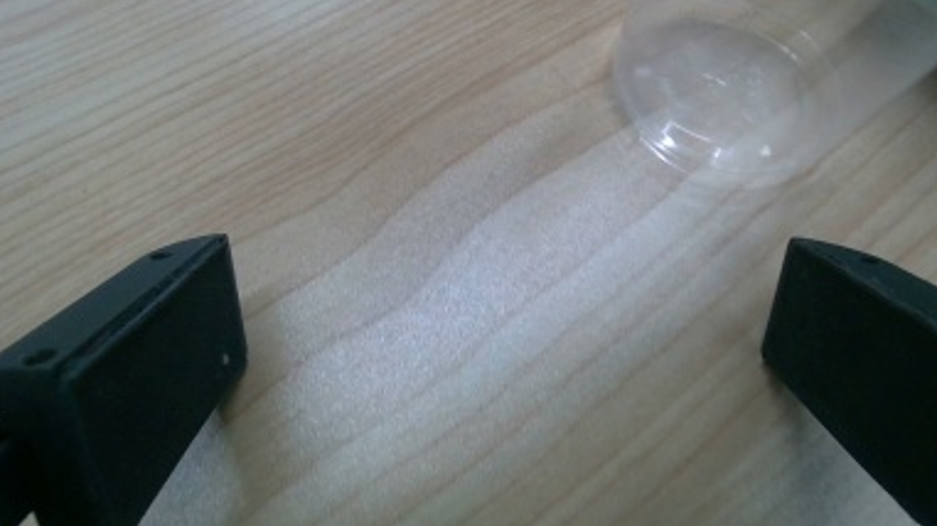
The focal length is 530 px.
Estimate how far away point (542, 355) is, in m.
0.095
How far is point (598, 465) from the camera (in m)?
0.088
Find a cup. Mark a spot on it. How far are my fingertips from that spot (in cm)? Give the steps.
Where the fingertips would meet: pixel (518, 293), depth ≈ 11.2 cm
Cup: pixel (768, 52), depth ≈ 12.4 cm
Forward = object depth - fingertip depth = 12.4 - 11.2 = 1.2 cm
Right of the fingertips ≈ 6.0 cm
Down from the fingertips ≈ -5.6 cm
Distance = sqrt(forward^2 + right^2 + down^2) = sqrt(1.2^2 + 6.0^2 + (-5.6)^2) = 8.3 cm
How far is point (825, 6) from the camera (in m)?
0.131
